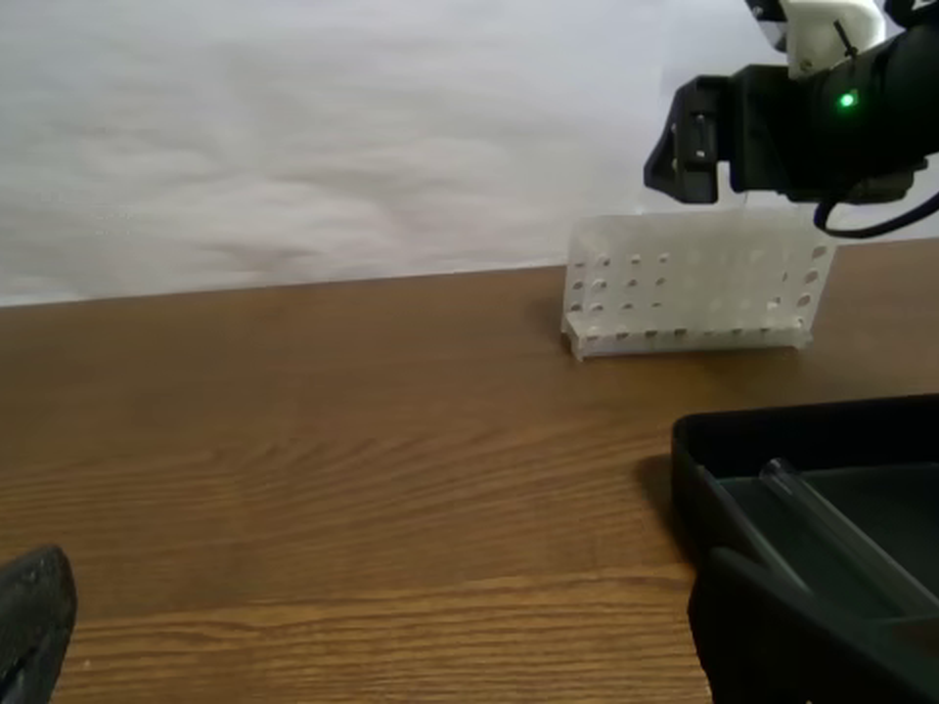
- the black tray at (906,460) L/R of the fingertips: Right.
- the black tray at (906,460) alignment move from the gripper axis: Right by 11.6 in; down by 5.5 in.
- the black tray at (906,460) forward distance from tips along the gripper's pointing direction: 9.1 in.
